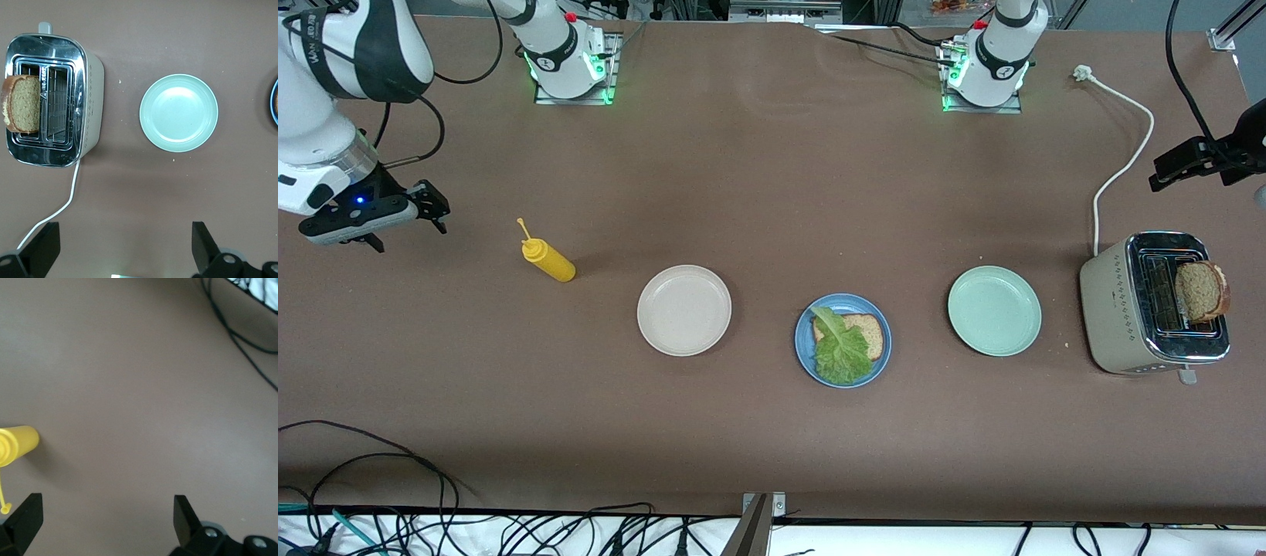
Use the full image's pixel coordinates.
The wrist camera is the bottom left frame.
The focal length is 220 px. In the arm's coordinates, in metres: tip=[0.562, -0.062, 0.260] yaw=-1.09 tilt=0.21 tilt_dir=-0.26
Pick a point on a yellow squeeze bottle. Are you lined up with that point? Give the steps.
Yellow squeeze bottle: at (6, 445)
Spot straight below the gripper: (98, 455)
Error right in the image ≈ -0.113 m
Error up in the image ≈ 0.033 m
Image right, in the arm's axes = (cos(yaw), sin(yaw)) = (cos(-1.09), sin(-1.09)) = (0.462, -0.887)
Image up, in the arm's axes = (-sin(yaw), cos(yaw)) = (0.887, 0.462)
Move = error right × image right + error up × image up = -0.113 × (0.462, -0.887) + 0.033 × (0.887, 0.462) = (-0.023, 0.115) m
New position = tip + move = (0.562, -0.062) + (-0.023, 0.115) = (0.539, 0.053) m
Distance to move = √((-0.023)² + 0.115²) = 0.117 m
Lined up (within 0.02 m)? 0.117 ≥ 0.02, so no
